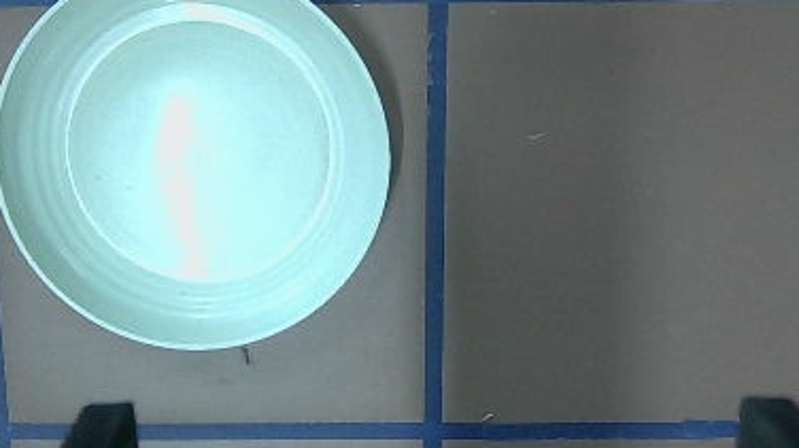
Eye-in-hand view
(1) In this picture, how far from the camera is the plate at pixel (192, 134), in inches? Answer in a sentence.
Solution: The camera's distance to the plate at pixel (192, 134) comes out to 20 inches.
(2) I need to center on the plate at pixel (192, 134). Shift left or right? Answer in a sentence.
Solution: From the hand's current position, the plate at pixel (192, 134) is to the left.
